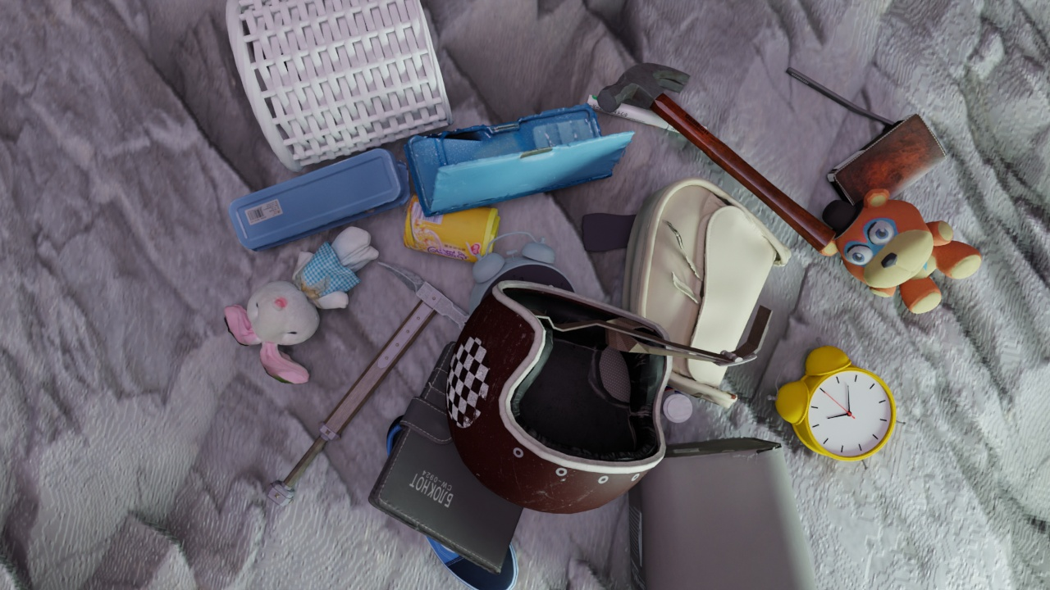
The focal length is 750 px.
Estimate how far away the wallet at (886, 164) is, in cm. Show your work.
Edge pixels: (843, 198), (933, 133)
True size across the view ≈ 13.3 cm
Size in pixels = √((933 - 843)² + (198 - 133)²) = 111 px
Depth = focal length · true size / size in pixels = 750 · 13.3 / 111 = 89.9 cm
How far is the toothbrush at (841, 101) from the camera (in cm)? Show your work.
Edge pixels: (785, 70), (892, 126)
True size across the view ≈ 14.6 cm
Size in pixels = √((892 - 785)² + (126 - 70)²) = 121 px
Depth = focal length · true size / size in pixels = 750 · 14.6 / 121 = 90.5 cm
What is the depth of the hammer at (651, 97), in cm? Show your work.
Edge pixels: (606, 86), (836, 234)
True size across the view ≈ 31.1 cm
Size in pixels = √((836 - 606)² + (234 - 86)²) = 274 px
Depth = focal length · true size / size in pixels = 750 · 31.1 / 274 = 85.1 cm
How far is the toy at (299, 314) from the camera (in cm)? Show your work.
Edge pixels: (235, 339), (371, 238)
True size across the view ≈ 19.1 cm
Size in pixels = √((371 - 235)² + (339 - 238)²) = 169 px
Depth = focal length · true size / size in pixels = 750 · 19.1 / 169 = 84.8 cm
